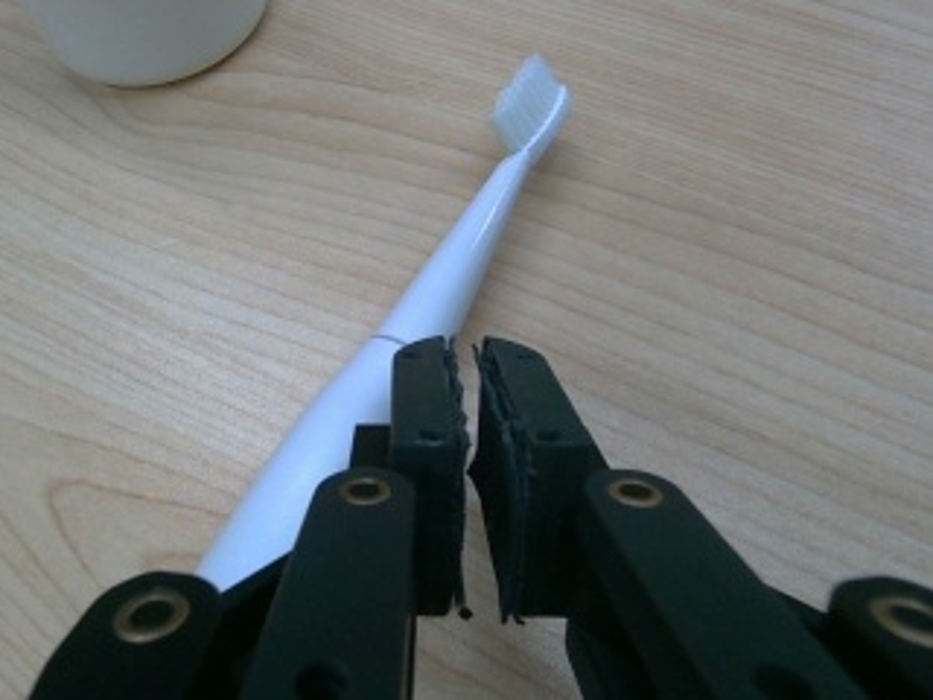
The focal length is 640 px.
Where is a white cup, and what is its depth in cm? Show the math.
Pixel: (129, 42)
Edge pixels: (48, 43), (240, 43)
Apparent size = 240 - 48 = 192 px
Physical size ~ 5.2 cm
Distance from the camera = focal length * physical size / apparent size = 640 * 5.2 / 192 = 17.3 cm
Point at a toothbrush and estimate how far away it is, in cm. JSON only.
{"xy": [348, 403], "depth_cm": 9.7}
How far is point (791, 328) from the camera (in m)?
0.132
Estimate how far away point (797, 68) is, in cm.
16.6
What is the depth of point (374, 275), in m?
0.148
